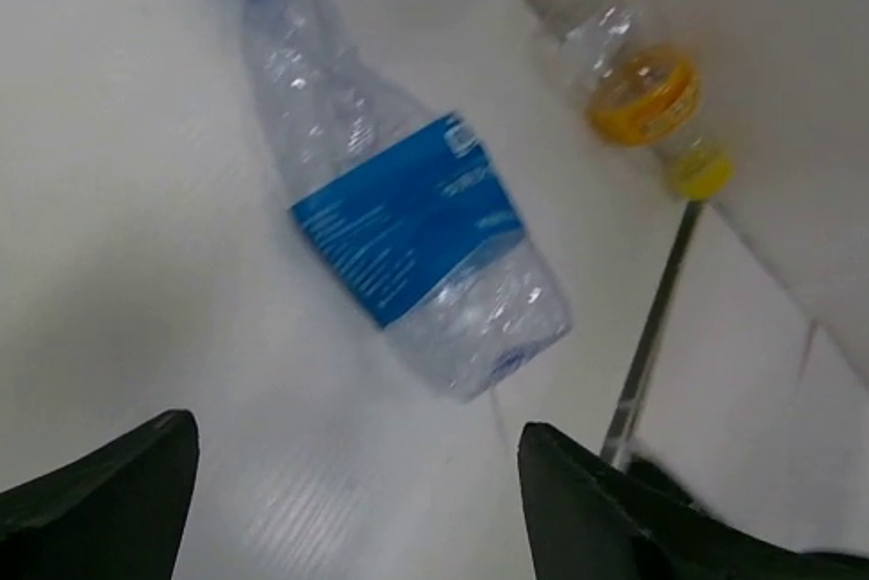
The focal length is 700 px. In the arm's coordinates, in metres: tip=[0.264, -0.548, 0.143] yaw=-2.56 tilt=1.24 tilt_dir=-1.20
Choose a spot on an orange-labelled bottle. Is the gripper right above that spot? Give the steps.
Orange-labelled bottle: pixel (646, 88)
Spot straight below the gripper: (185, 485)
Offset right in the image ≈ 0.221 m
Offset up in the image ≈ 0.227 m
Image right, in the arm's axes = (cos(yaw), sin(yaw)) = (cos(-2.56), sin(-2.56)) = (-0.836, -0.549)
Image up, in the arm's axes = (-sin(yaw), cos(yaw)) = (0.549, -0.836)
Move = offset right × image right + offset up × image up = 0.221 × (-0.836, -0.549) + 0.227 × (0.549, -0.836) = (-0.060, -0.311) m
Target = tip + move = (0.264, -0.548) + (-0.060, -0.311) = (0.204, -0.859) m
Length of the move = √((-0.060)² + (-0.311)²) = 0.317 m
Lined up (within 0.02 m)? 0.317 ≥ 0.02, so no
